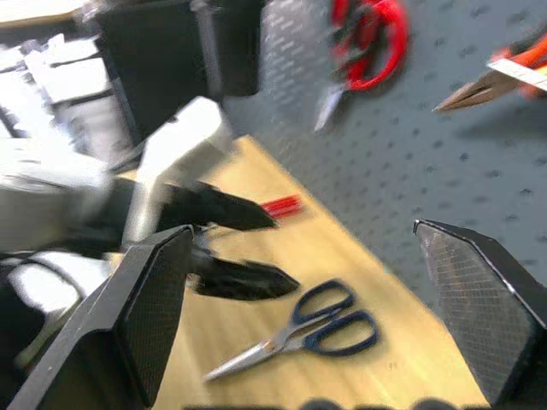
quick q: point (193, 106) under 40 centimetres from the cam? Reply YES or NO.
YES
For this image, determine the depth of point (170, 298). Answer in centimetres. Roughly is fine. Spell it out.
eight centimetres
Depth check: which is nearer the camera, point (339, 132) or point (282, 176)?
point (339, 132)
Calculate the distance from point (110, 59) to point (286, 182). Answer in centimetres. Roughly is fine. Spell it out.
fifty-three centimetres
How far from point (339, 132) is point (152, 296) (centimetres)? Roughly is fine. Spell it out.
thirty-four centimetres
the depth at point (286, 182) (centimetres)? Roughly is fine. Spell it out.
fifty-four centimetres
